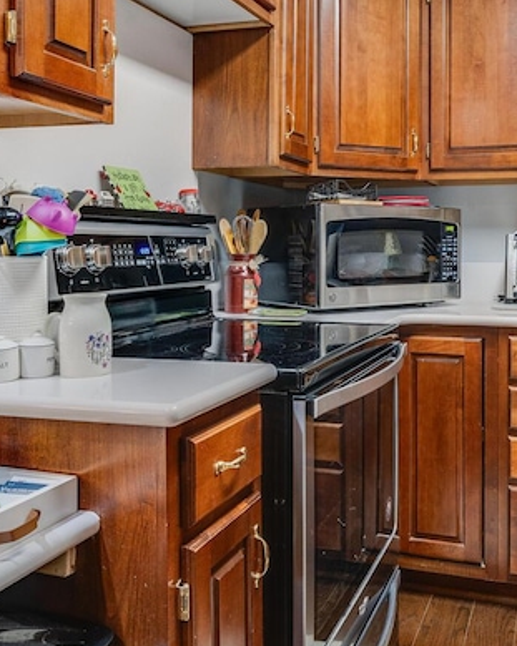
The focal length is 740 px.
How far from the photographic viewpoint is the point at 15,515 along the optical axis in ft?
3.30

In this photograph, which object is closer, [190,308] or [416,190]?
[190,308]

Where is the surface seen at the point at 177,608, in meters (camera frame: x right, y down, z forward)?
(-0.11, 0.40, 1.13)

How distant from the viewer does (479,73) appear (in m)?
2.54

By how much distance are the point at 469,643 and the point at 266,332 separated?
3.68 ft

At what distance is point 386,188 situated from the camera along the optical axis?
118 inches

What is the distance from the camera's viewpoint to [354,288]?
2.47m

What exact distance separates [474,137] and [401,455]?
3.80 feet

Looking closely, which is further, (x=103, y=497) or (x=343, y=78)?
(x=343, y=78)

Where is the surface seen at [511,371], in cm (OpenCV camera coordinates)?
(80, 15, 229)

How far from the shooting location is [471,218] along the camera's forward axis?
290cm

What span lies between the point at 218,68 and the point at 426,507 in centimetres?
157

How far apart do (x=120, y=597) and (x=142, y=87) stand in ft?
4.78

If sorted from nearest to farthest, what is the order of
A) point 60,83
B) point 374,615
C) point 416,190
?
point 60,83 → point 374,615 → point 416,190

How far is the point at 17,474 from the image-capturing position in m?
1.15

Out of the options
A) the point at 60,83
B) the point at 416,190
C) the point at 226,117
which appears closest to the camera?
the point at 60,83

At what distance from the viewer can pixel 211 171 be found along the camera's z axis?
2.49 meters

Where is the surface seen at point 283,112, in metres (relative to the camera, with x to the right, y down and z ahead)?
(0.08, -0.67, 2.28)

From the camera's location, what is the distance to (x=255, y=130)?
2.30 metres

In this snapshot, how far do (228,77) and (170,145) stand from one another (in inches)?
11.5

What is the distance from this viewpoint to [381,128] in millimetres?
2595

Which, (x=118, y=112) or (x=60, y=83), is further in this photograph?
(x=118, y=112)

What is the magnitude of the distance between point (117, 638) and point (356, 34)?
2086 millimetres
